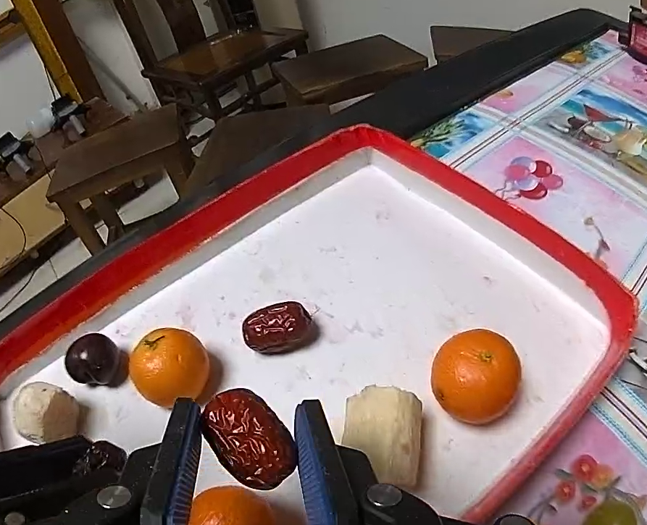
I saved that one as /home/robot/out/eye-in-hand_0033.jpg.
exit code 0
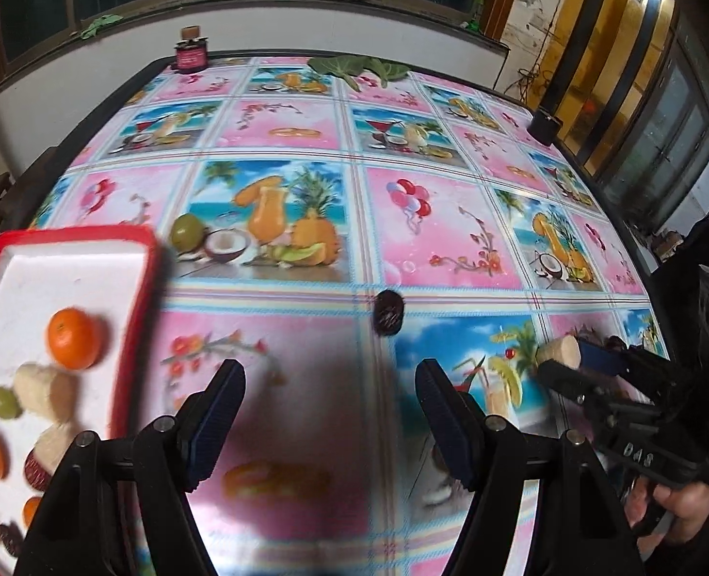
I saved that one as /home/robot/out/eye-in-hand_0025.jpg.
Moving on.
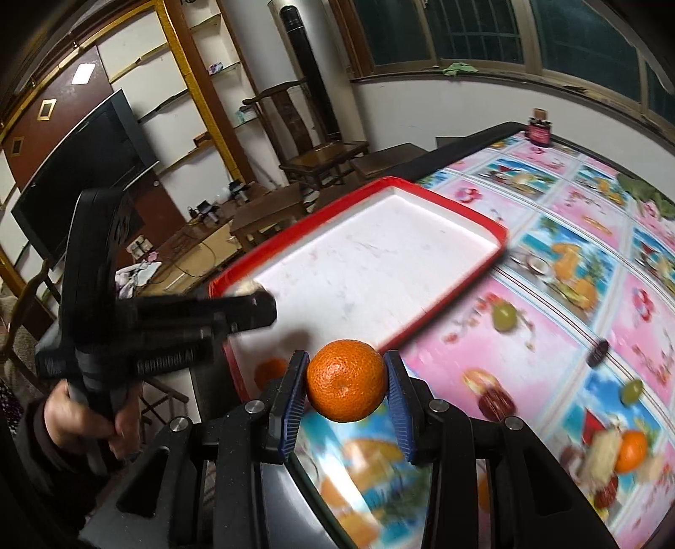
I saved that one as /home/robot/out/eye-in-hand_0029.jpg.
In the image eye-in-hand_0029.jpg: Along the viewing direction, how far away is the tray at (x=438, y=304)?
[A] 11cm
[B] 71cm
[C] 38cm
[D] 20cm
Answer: D
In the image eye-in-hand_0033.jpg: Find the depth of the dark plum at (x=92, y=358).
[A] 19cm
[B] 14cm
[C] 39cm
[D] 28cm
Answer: A
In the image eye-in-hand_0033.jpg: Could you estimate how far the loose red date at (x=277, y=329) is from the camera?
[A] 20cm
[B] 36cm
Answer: A
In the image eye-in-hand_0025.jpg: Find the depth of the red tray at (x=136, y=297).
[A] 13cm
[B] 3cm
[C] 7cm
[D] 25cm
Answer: A
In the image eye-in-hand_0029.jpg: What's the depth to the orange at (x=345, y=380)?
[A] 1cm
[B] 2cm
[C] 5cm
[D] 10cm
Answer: D
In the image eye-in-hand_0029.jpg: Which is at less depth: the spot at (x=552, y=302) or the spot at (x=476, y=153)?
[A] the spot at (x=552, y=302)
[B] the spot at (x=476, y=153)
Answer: A
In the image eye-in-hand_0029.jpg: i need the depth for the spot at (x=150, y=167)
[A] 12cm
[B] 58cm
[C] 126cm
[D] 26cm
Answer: C
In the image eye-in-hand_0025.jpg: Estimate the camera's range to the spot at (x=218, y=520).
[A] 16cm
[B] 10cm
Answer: B
